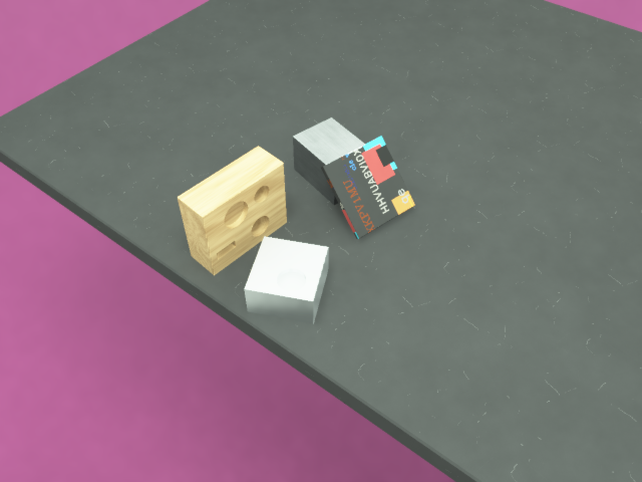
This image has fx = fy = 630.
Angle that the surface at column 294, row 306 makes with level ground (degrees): 90
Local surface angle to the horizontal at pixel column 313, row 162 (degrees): 89
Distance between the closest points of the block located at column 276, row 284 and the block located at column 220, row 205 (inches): 1.0
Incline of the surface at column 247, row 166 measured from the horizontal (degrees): 0
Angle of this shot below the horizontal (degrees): 49
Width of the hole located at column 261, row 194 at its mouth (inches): 0.8
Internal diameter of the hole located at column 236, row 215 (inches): 1.3
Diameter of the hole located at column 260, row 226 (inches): 1.1
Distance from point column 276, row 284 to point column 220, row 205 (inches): 3.8
